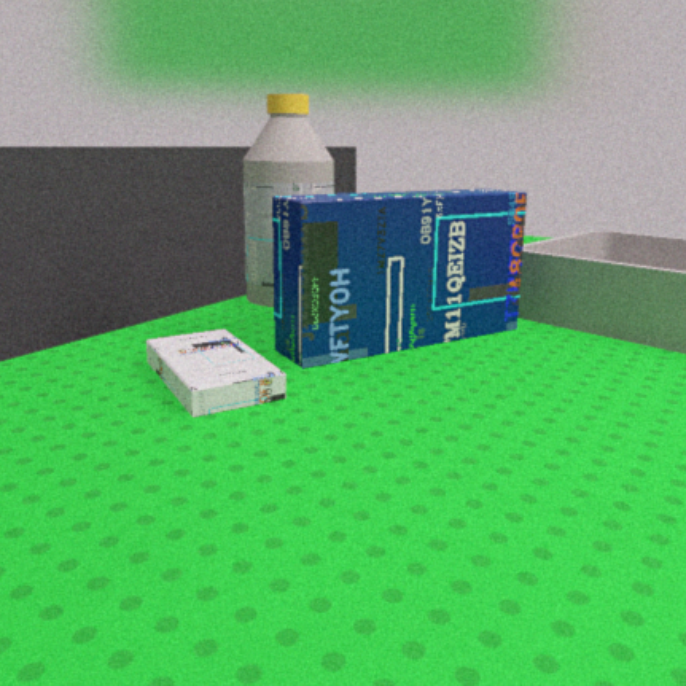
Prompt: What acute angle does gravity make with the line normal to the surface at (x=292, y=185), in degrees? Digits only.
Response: 89

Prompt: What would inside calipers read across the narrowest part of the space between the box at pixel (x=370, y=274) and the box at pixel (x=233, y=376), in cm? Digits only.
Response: 2.4

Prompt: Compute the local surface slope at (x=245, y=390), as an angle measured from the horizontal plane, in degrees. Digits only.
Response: 89

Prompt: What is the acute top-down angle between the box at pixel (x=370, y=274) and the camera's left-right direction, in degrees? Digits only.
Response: 30

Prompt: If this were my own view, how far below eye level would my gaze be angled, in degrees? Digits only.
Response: 18

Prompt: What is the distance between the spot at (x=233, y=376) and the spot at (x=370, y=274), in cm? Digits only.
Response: 9.9

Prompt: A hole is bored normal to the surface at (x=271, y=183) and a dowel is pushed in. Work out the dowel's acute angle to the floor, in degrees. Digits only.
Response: 1

